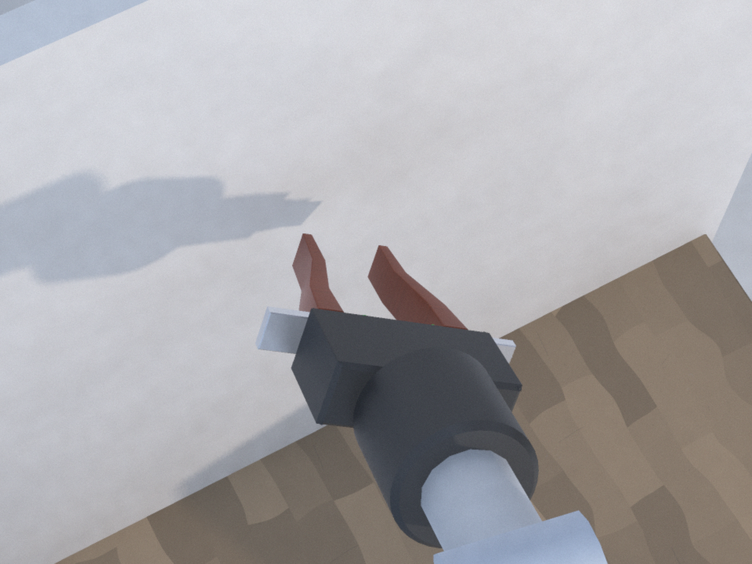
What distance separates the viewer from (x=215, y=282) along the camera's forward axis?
99.2 cm

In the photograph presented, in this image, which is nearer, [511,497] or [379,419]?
[511,497]

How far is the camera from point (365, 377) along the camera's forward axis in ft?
2.685

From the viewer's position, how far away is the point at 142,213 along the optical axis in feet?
2.895

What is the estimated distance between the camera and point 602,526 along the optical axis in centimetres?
126.7

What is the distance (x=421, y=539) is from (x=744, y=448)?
1.808 feet

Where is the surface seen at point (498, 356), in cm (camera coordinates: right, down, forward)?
(5.5, 3.3, 86.5)

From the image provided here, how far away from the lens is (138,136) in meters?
0.819

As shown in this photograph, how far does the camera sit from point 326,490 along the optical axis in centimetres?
127.1

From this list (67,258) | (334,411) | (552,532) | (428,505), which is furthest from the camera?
(67,258)

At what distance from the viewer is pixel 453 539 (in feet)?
2.444

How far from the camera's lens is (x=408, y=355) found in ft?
2.668

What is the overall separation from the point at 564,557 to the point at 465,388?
108 mm

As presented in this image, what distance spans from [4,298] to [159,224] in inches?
3.12

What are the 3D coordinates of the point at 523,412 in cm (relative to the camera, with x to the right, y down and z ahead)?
(9.9, 8.8, 129.7)

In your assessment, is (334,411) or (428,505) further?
(334,411)

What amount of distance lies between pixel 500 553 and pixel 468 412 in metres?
0.081

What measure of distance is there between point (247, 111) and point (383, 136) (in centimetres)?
11.2

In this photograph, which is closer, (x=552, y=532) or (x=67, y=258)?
(x=552, y=532)

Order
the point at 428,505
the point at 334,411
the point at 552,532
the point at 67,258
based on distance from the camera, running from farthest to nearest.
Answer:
the point at 67,258 > the point at 334,411 > the point at 428,505 > the point at 552,532

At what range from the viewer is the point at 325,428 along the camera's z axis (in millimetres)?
1288

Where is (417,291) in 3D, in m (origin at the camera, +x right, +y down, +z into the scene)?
(0.020, 0.005, 0.913)

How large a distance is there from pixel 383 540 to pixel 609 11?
0.444m
